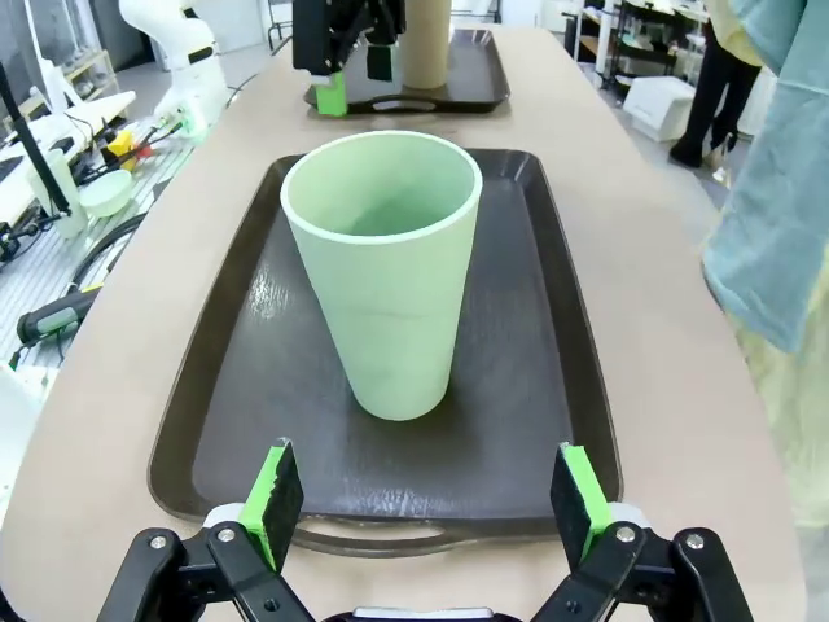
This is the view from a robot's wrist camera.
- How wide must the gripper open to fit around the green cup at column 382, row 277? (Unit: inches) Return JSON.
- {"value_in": 2.9}
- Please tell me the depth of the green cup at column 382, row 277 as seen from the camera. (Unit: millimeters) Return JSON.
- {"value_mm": 182}
